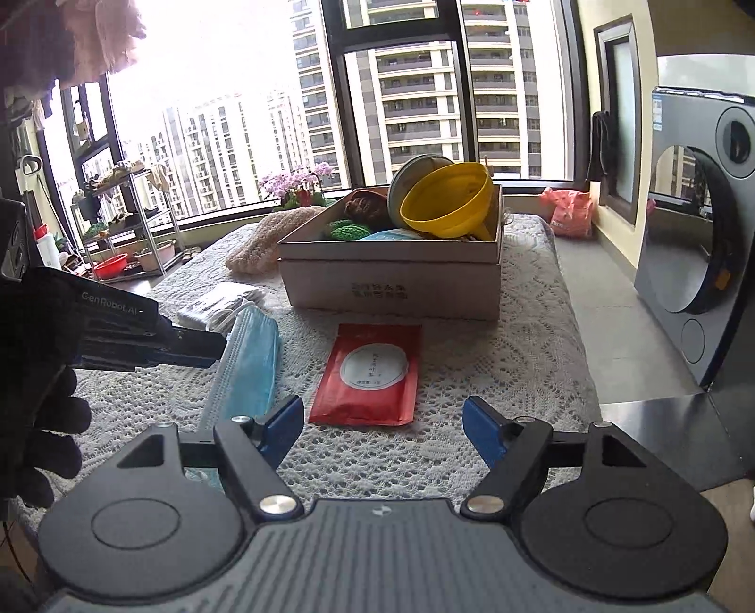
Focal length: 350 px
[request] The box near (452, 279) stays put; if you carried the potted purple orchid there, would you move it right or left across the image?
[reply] right
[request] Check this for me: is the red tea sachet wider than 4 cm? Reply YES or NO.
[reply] YES
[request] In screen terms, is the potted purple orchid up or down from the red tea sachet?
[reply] up
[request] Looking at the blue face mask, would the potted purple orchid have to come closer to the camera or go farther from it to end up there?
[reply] closer
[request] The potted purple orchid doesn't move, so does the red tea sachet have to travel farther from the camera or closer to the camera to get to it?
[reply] farther
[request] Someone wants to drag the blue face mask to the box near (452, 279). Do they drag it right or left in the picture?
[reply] right
